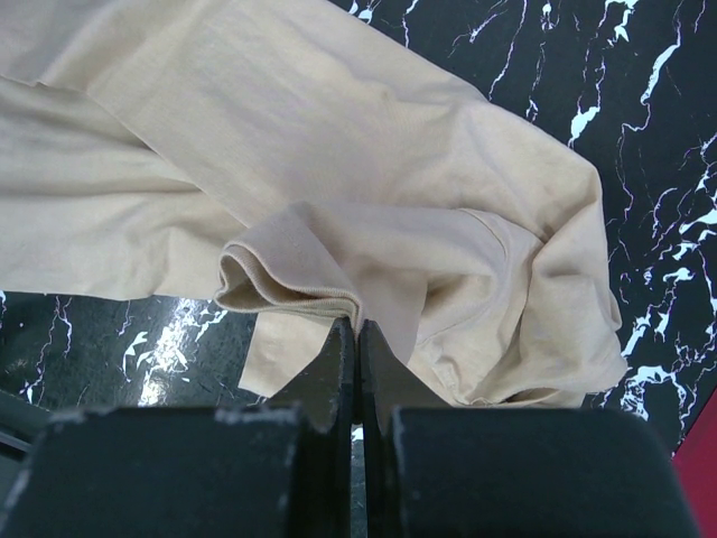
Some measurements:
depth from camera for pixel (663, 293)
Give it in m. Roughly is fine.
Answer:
0.32 m
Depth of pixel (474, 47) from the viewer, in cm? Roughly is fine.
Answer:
31 cm
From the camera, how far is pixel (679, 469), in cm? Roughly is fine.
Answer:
33 cm
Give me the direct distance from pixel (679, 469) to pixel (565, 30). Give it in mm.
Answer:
339 mm
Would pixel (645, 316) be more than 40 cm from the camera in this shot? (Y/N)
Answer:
N
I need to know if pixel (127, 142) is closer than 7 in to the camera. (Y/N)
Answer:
N
